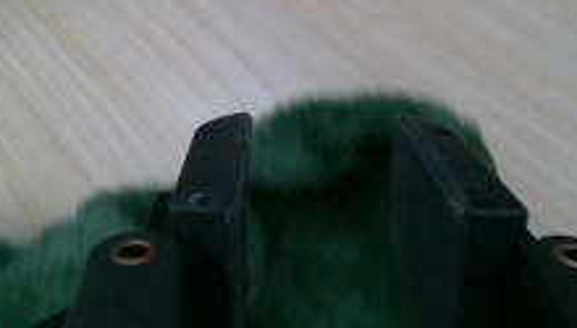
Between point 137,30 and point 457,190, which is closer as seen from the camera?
point 457,190

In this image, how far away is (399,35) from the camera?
0.25 metres

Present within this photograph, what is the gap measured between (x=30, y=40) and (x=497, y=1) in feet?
0.69

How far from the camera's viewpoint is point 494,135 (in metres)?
0.22

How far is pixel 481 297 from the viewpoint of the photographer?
7.5 centimetres

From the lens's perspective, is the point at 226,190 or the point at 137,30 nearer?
the point at 226,190

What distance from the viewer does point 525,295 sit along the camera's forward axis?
69 millimetres

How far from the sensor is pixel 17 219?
8.16 inches

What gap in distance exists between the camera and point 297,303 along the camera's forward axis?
16.4 cm

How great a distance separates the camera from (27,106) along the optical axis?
0.23 meters

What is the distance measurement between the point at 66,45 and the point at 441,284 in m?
0.22

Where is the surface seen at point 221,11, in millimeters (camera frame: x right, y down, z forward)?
(-31, -70, 256)

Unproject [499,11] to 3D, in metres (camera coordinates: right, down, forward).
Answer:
(0.094, -0.068, 0.254)

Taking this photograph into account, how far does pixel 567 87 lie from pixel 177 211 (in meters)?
0.21

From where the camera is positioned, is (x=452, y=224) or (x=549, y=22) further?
(x=549, y=22)

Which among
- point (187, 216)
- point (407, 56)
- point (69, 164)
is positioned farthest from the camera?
point (407, 56)

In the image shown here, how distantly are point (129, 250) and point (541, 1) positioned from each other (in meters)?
0.24

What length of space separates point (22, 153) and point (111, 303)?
0.18 metres

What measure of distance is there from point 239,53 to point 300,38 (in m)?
0.03

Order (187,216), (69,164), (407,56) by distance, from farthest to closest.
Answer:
(407,56), (69,164), (187,216)

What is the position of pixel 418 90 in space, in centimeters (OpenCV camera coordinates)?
(5.3, -3.0, 23.3)

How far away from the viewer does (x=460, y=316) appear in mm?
76

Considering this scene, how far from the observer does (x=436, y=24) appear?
0.821 ft
